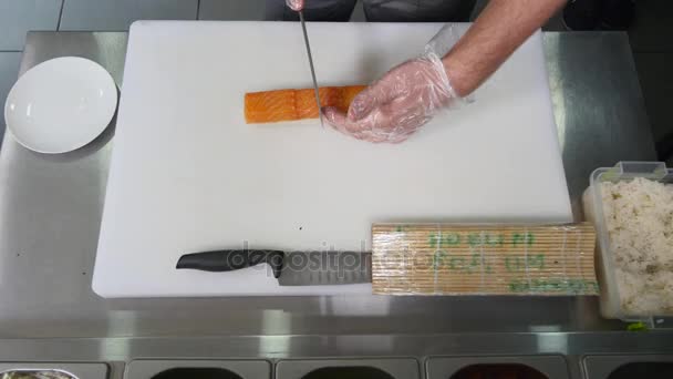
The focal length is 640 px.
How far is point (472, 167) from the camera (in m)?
0.863
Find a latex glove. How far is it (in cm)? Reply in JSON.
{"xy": [401, 95], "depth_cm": 82.3}
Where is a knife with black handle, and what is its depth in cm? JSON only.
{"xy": [289, 265], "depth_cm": 81.0}
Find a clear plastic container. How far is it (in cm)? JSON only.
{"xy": [602, 232], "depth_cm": 79.0}
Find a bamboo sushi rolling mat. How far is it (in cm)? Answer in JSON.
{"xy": [483, 258], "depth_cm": 78.4}
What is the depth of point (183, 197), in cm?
85.2
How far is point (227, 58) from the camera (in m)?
0.914
